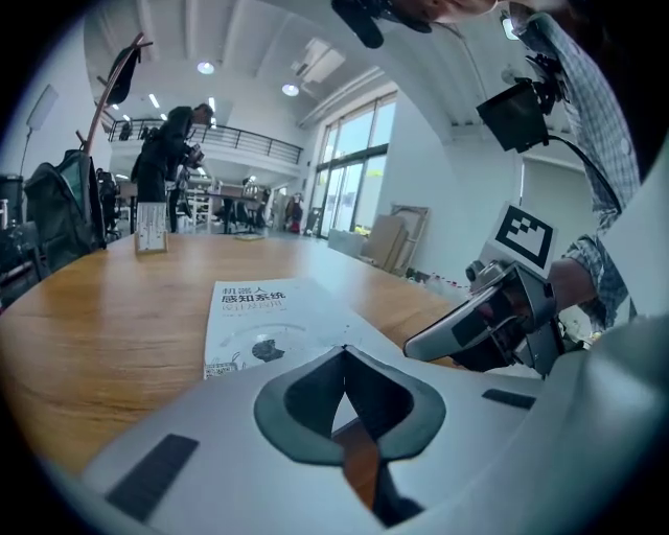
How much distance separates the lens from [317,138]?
4.629 metres

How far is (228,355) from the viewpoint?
114mm

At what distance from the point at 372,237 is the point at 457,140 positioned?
2.288m

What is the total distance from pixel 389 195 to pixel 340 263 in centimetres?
286.4

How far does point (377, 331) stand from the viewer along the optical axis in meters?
0.202

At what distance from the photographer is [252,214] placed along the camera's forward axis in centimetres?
278.3

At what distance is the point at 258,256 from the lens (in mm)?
455

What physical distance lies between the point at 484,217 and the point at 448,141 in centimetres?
141.3

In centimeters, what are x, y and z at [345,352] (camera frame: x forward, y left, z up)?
(9.6, -0.3, -5.6)

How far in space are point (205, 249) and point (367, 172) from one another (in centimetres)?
409.6

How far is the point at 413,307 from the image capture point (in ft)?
1.045

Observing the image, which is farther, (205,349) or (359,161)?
(359,161)

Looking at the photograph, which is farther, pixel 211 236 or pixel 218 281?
pixel 211 236

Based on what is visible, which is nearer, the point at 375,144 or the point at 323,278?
the point at 323,278

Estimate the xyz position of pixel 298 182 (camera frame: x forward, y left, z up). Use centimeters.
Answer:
(531.8, 153.2, 311.4)

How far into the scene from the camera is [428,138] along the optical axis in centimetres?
217.5

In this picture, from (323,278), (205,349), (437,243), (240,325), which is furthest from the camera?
(437,243)

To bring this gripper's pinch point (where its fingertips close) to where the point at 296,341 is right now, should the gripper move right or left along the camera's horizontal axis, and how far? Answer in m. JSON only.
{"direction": "left", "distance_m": 0.055}

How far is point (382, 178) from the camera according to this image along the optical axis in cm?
299.7

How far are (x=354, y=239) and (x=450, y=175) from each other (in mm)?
1964

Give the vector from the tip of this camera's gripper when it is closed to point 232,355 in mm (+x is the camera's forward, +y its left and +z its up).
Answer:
(6, 105, -27)

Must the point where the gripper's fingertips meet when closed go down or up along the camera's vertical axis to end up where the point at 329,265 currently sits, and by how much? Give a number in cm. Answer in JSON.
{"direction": "up", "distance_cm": 5.6}

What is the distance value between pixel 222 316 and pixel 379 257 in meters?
2.681

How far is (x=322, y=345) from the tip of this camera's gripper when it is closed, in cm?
6.5

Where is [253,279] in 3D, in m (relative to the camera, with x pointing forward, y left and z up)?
(0.293, 0.173, -0.025)

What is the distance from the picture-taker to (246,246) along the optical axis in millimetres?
551

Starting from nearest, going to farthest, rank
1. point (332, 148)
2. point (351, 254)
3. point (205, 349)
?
1. point (205, 349)
2. point (351, 254)
3. point (332, 148)
